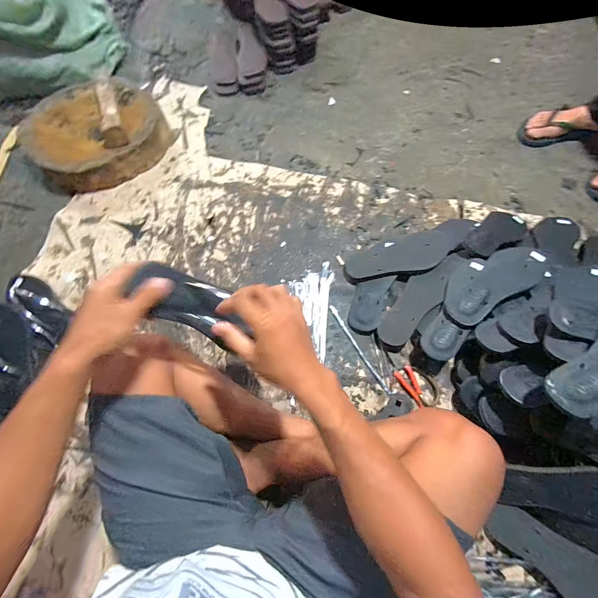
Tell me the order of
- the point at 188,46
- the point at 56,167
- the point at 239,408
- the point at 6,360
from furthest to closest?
the point at 188,46, the point at 56,167, the point at 6,360, the point at 239,408

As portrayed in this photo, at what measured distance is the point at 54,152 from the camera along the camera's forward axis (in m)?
0.821

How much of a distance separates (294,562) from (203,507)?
14.9 centimetres

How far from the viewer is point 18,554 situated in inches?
11.13

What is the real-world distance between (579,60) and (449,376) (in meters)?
1.111

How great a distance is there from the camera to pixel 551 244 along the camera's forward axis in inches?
28.28

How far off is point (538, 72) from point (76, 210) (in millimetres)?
1447

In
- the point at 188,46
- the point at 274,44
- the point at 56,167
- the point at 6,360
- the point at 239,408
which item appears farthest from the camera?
the point at 188,46

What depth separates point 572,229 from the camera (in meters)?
0.718

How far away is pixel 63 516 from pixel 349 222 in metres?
0.869

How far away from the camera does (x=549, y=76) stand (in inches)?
36.75

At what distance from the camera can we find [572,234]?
0.714m

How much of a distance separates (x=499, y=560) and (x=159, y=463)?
2.024 ft

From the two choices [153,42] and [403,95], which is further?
[153,42]

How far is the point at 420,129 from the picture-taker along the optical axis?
90.4 centimetres

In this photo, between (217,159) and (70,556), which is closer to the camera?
(70,556)

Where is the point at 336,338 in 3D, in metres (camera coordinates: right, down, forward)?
(0.088, 0.091, 0.688)

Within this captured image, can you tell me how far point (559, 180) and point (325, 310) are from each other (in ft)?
2.581

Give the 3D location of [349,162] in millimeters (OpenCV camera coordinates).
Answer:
(148, -400, 869)

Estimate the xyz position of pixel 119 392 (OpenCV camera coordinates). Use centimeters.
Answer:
(-25.9, 13.5, 42.7)

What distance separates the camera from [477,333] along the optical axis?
1.887 ft

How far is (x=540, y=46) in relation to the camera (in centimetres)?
96.9
